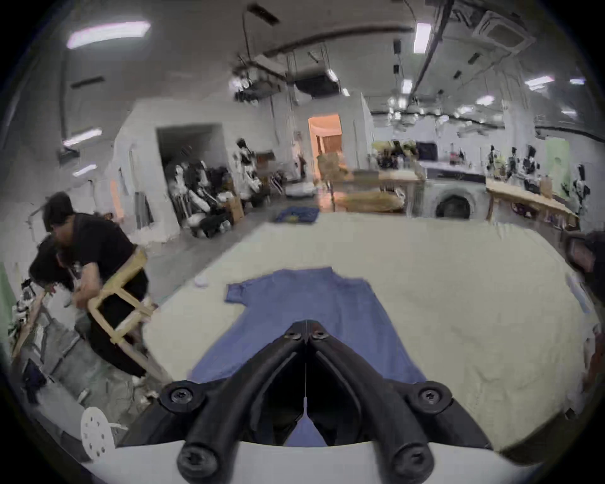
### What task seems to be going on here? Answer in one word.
Folding

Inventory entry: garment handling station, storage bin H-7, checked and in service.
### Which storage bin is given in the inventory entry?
The storage bin is H-7.

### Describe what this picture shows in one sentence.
A black gripper is held over a blue short-sleeved shirt spread on a large pale-covered table, in a workshop-like room with a person in black at the left and a front-loading washing machine in the background.

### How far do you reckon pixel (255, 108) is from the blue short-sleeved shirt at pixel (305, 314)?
6.40 meters

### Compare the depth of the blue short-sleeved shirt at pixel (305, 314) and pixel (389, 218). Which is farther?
pixel (389, 218)

